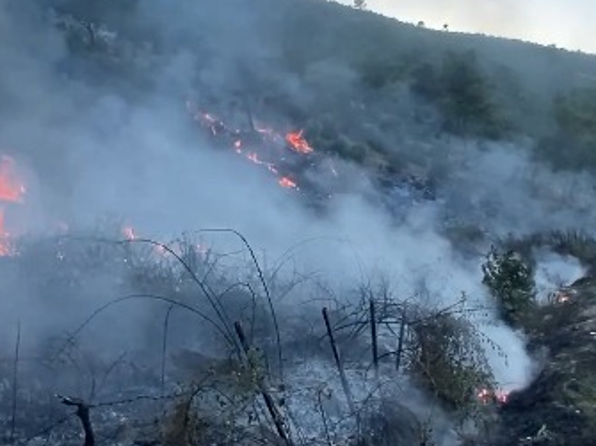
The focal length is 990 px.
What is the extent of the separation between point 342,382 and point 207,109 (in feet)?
55.4

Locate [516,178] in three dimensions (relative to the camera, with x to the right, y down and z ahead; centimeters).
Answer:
(935, -191, 4201)

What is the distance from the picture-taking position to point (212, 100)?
86.6 feet

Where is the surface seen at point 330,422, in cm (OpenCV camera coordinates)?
(26, 160, 795)

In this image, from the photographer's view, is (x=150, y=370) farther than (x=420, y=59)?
No

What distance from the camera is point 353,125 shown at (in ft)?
117

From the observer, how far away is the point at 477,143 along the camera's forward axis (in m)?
43.5

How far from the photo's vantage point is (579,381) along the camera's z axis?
30.6 feet

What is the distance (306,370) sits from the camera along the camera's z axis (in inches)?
377

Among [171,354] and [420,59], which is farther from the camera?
[420,59]

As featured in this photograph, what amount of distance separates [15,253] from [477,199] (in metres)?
22.6

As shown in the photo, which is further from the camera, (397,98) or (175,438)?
(397,98)

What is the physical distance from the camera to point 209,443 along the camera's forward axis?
23.5 ft

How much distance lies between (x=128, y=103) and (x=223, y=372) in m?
14.6

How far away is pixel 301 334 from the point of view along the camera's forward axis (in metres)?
11.0

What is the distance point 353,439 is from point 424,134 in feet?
113

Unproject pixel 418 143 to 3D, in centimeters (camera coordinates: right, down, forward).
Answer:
(476, -316, 3868)

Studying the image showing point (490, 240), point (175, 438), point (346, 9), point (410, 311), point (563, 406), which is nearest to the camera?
point (175, 438)

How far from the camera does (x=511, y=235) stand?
982 inches

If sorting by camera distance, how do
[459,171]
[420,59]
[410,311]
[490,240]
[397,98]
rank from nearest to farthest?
[410,311] → [490,240] → [459,171] → [397,98] → [420,59]

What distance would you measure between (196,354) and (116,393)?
1099 millimetres

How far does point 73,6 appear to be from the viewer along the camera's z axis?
3244 cm

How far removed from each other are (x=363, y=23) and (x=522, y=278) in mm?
57787
